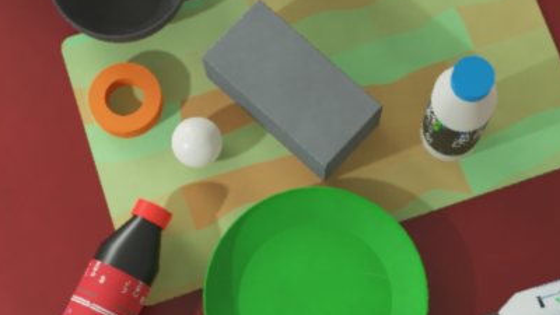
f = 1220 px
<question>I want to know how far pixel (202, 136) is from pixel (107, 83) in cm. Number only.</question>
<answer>9.6</answer>
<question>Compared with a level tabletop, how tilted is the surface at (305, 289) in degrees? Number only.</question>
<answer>0</answer>
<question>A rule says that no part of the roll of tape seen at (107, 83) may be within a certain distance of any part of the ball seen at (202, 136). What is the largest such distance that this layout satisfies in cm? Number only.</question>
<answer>2.2</answer>
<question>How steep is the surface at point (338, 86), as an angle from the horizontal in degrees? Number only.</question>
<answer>0</answer>
